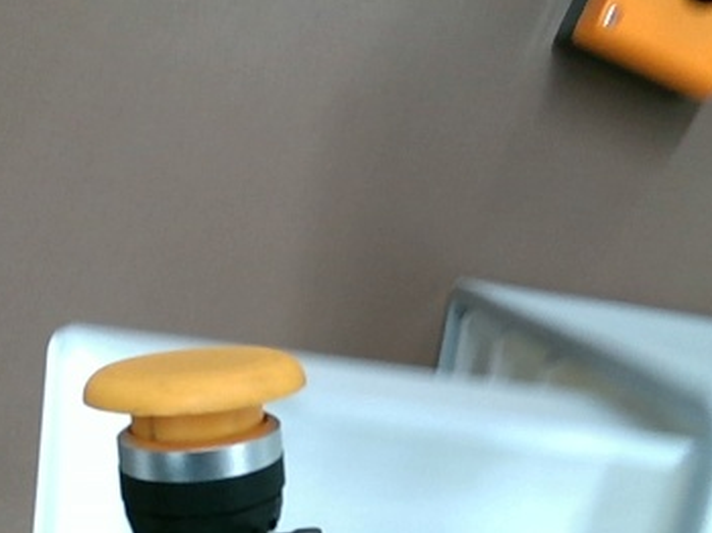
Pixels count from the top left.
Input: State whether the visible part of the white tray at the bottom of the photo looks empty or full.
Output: It looks empty.
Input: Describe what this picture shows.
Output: A yellow-orange suction-cup-like tip with a metal ring and black body is seen over a white tray, with another pale container to the right and part of an orange object in the top right corner, on a brownish-grey surface.
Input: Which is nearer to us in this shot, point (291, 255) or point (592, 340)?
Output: point (592, 340)
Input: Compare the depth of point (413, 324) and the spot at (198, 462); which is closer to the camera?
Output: the spot at (198, 462)
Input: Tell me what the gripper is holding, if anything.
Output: The gripper does not appear to be holding anything.
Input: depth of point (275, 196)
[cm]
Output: 45 centimeters
